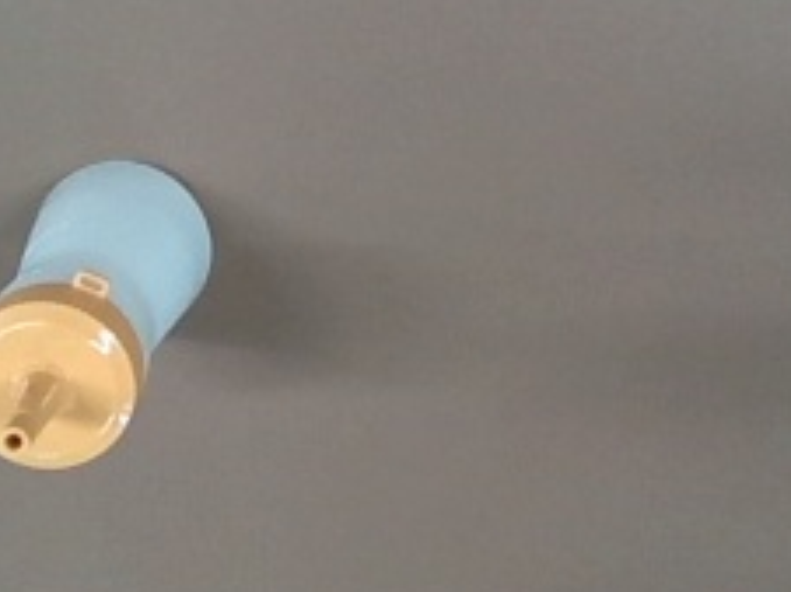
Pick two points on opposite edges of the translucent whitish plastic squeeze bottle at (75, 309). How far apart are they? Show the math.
Actual span ≈ 4.7 cm
Edge pixels: (16, 277), (151, 351)
Span in pixels = √((151 − 16)² + (351 − 277)²) = 154 px
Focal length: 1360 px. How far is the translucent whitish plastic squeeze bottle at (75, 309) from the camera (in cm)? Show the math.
Depth = focal length × actual span / span in pixels = 1360 × 4.7 / 154 = 41.5 cm
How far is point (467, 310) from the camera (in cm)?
56.0
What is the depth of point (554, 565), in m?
0.595
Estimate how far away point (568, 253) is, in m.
0.554
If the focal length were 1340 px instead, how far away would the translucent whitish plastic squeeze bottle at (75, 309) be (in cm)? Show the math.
Depth = focal length × actual span / span in pixels = 1340 × 4.7 / 154 = 40.9 cm
